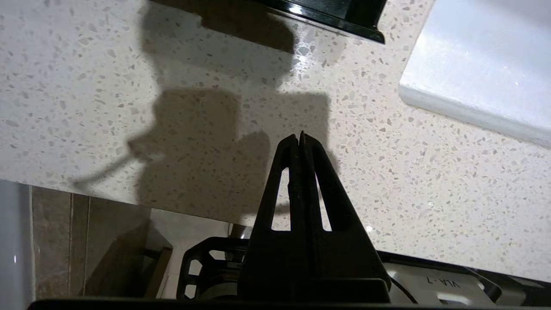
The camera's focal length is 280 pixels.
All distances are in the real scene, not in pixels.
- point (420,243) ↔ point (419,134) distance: 0.108 m.
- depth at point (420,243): 0.254 m.
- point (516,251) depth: 0.269 m.
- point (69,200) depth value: 0.485 m.
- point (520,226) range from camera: 0.256 m.
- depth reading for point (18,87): 0.174 m.
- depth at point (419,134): 0.210 m.
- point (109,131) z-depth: 0.189 m.
